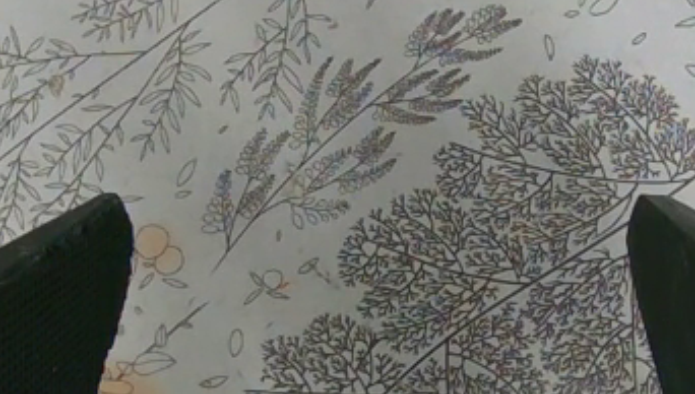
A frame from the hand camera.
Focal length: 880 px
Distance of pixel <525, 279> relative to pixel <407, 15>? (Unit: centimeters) 8.2 cm.
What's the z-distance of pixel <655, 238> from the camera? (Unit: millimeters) 138 mm.
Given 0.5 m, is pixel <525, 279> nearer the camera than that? Yep.
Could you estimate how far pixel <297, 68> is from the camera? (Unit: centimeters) 25.6 cm.
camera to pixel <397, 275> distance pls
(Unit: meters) 0.248 m.
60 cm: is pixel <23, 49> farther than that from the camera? Nope.
